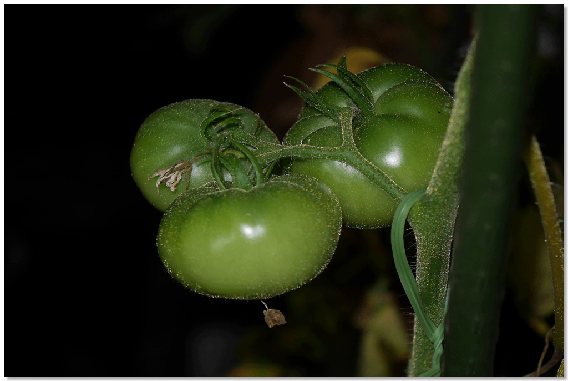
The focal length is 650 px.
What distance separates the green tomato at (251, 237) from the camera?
Approx. 22.6 centimeters.
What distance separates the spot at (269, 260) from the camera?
Approx. 22.7 centimeters.
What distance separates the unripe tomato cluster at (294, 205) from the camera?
Approx. 23.0 centimeters.
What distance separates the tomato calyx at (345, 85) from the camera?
Approx. 25.6 centimeters.
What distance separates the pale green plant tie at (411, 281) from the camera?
Approx. 23.5 centimeters.
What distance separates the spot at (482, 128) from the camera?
Approx. 17.8 centimeters.
